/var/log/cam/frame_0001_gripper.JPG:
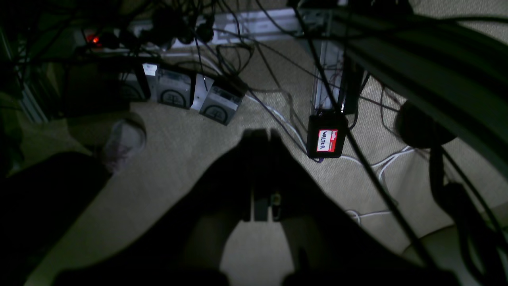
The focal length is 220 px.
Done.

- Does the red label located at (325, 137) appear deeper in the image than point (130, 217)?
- no
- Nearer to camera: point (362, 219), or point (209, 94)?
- point (209, 94)
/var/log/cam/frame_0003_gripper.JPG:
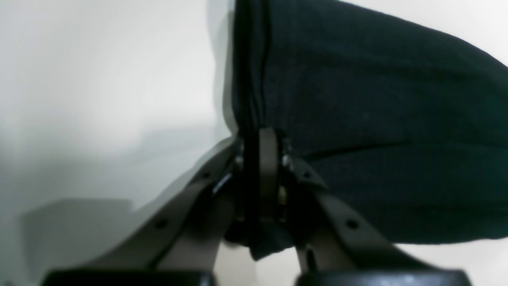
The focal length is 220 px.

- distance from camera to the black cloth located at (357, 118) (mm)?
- 136 mm
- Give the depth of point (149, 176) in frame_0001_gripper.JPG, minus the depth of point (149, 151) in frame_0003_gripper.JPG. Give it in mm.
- 673 mm
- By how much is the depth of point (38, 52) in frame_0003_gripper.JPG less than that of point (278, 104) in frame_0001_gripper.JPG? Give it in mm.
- 511 mm
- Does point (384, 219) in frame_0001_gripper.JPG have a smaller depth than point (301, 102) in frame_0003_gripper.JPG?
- no
